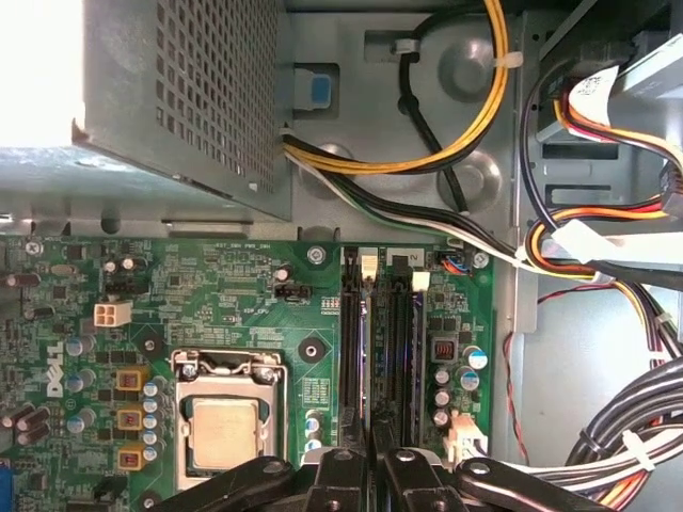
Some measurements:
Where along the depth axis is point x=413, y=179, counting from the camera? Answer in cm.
19.6
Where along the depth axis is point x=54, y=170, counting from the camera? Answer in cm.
7.0
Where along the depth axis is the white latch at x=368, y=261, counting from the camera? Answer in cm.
17.1
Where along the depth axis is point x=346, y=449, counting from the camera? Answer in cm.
10.9
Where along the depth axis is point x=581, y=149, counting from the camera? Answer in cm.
18.7
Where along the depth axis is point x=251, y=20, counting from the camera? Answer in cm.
12.4
